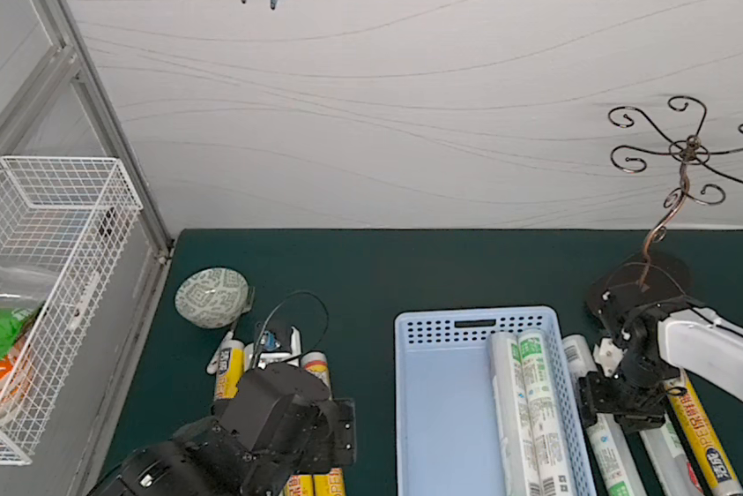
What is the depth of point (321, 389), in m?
0.528
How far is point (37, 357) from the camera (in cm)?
61.6
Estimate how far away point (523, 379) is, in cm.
99.7
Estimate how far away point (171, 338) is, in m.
1.079
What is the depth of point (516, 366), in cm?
100.3
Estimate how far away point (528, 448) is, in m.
0.914
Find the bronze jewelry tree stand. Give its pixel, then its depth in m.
(643, 284), 1.129 m
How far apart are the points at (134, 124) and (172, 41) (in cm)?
17.1
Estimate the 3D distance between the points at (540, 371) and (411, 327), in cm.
21.4
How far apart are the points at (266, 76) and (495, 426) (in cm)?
64.3
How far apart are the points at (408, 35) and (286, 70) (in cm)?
20.1
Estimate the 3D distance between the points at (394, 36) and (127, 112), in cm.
45.5
